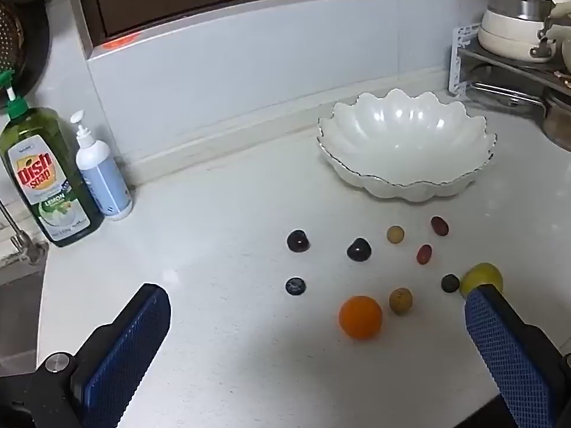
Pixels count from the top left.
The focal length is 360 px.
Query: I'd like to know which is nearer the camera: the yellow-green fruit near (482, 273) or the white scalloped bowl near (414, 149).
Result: The yellow-green fruit
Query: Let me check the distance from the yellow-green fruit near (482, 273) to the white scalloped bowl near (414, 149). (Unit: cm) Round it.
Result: 30cm
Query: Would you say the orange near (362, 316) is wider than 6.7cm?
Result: Nope
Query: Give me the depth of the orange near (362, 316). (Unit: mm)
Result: 335mm
